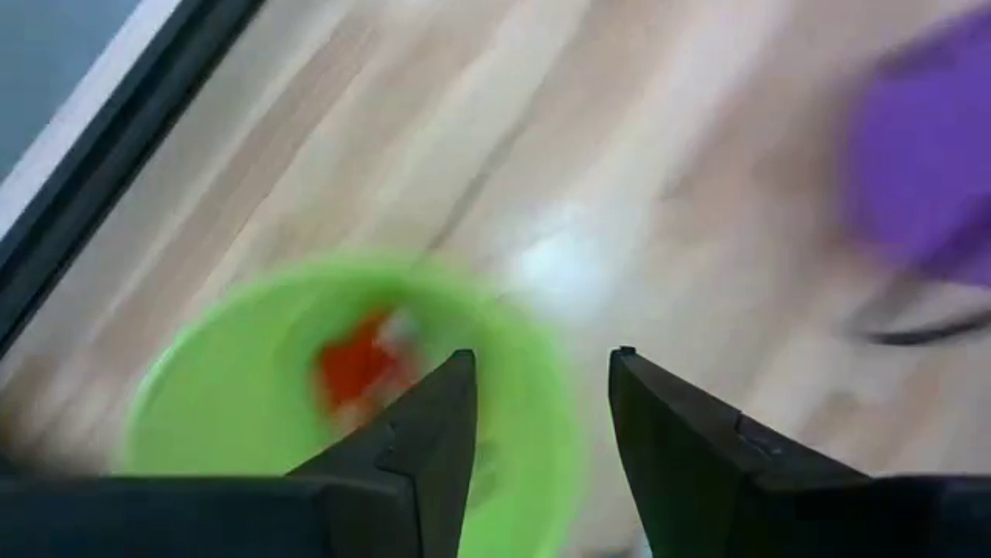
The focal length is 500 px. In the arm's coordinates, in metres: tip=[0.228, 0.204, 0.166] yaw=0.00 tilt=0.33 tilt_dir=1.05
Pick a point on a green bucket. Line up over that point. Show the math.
Green bucket: at (228, 416)
Spot straight below the gripper: (498, 328)
Offset right in the picture ≈ -0.096 m
Offset up in the picture ≈ -0.033 m
Picture right, in the arm's axes = (cos(yaw), sin(yaw)) = (cos(0.00), sin(0.00)) = (1.000, 0.000)
Picture up, in the arm's axes = (-sin(yaw), cos(yaw)) = (0.000, 1.000)
Move = offset right × picture right + offset up × picture up = -0.096 × (1.000, 0.000) + (-0.033) × (0.000, 1.000) = (-0.096, -0.033) m
Goal = tip + move = (0.228, 0.204) + (-0.096, -0.033) = (0.132, 0.171) m
Length of the move = √((-0.096)² + (-0.033)²) = 0.102 m
Lined up before moving (within 0.02 m)? 0.102 ≥ 0.02, so no
